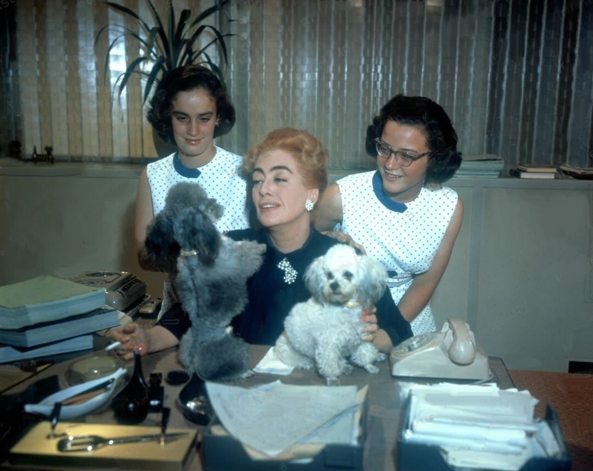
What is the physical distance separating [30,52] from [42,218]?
59cm

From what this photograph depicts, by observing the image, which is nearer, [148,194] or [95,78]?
[148,194]

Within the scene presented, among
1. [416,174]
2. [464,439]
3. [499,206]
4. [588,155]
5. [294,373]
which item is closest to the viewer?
[464,439]

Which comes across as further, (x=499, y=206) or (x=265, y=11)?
(x=499, y=206)

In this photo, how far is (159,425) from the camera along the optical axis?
3.60 ft

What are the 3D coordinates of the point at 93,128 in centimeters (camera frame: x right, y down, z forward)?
(-63, -33, 175)

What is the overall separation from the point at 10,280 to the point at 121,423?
97cm

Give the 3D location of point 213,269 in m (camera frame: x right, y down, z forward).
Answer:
(-0.16, 0.07, 1.10)

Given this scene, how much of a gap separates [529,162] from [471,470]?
1.62m

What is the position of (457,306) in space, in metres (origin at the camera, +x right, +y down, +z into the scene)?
(0.74, 0.33, 2.60)

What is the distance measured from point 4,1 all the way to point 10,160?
493 millimetres

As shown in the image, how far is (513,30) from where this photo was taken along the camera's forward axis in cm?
186

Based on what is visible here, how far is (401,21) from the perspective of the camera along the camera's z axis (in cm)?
189

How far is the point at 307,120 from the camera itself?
176 centimetres

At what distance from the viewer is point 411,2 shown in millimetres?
1794

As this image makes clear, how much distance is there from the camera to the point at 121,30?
1925mm

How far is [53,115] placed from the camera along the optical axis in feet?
5.67

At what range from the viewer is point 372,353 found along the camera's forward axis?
4.44ft

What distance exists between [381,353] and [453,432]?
44 cm

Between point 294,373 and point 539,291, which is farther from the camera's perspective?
point 539,291

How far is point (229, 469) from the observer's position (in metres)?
0.97

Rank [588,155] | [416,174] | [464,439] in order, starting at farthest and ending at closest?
1. [588,155]
2. [416,174]
3. [464,439]

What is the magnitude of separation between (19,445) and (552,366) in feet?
6.96
